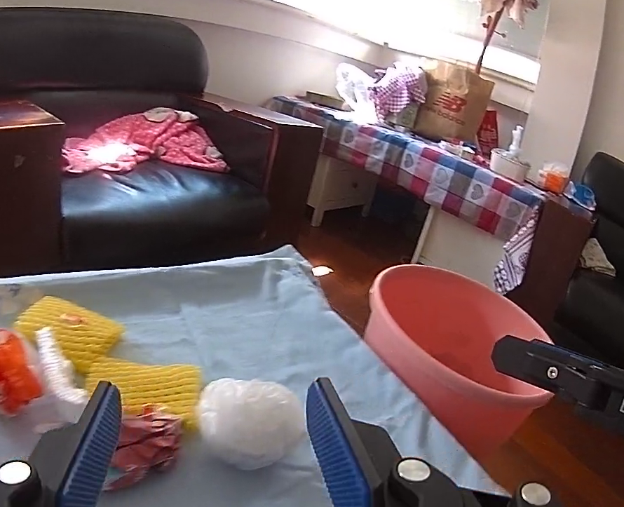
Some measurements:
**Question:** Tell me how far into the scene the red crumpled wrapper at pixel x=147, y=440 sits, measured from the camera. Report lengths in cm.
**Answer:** 22 cm

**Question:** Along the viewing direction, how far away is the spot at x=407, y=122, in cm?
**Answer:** 188 cm

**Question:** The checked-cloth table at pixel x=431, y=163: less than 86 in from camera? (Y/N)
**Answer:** Y

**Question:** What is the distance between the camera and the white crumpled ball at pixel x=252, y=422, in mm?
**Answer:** 230 mm

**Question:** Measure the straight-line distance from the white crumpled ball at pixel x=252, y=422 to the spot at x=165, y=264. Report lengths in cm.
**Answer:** 79 cm

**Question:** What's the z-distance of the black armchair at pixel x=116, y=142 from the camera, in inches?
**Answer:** 43 in

